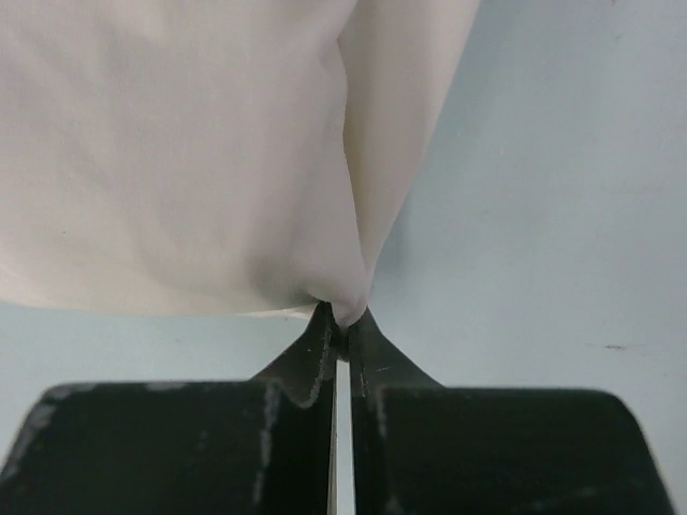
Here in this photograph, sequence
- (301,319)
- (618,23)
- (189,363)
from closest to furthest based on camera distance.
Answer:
(618,23) < (301,319) < (189,363)

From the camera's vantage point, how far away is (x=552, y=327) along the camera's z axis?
6.53 inches

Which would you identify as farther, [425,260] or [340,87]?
[425,260]

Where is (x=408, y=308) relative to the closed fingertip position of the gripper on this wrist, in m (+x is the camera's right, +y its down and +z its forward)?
(0.025, 0.002, 0.019)

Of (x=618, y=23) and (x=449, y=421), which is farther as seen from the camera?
(x=618, y=23)

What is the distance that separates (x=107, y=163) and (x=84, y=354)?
0.355 feet

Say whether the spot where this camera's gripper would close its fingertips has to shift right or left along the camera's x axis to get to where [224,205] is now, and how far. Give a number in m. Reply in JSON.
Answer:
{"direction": "left", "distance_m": 0.042}

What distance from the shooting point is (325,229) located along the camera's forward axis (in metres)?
0.14

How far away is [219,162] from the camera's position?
142mm

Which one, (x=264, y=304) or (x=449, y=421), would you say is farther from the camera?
(x=264, y=304)

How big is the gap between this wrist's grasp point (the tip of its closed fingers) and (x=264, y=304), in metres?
0.04

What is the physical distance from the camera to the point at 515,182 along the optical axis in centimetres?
13.9

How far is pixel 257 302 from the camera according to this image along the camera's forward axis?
166 mm

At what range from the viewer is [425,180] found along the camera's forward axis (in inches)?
5.59

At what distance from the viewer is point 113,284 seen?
174mm

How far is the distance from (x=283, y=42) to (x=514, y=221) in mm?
94

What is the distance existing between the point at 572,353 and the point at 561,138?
90 millimetres

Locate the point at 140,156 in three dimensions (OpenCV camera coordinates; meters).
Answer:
(-0.072, -0.036, 0.145)

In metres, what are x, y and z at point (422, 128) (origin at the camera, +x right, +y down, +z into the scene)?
(0.022, -0.040, 0.127)

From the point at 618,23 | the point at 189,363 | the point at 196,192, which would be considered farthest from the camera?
the point at 189,363

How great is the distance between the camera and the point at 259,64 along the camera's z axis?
0.410 ft

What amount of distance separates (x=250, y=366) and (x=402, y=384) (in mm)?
132

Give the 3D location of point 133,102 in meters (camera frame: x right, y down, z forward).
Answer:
(-0.071, -0.052, 0.137)

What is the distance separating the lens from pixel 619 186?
0.14 meters

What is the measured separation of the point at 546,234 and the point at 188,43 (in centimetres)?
13.3

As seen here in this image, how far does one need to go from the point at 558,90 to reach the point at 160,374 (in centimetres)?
20.5

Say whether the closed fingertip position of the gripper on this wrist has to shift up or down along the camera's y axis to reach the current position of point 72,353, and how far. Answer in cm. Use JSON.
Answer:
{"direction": "down", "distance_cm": 2.9}
